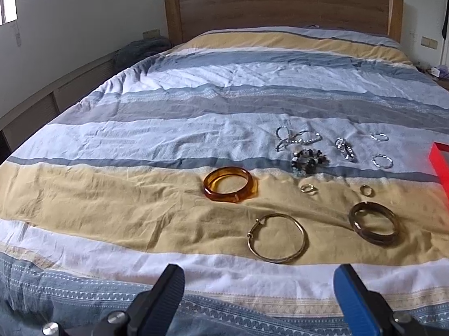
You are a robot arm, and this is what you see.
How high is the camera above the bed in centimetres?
23.8cm.
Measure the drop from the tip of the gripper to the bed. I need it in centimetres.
12.3cm.
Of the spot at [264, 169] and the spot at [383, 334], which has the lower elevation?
The spot at [264, 169].
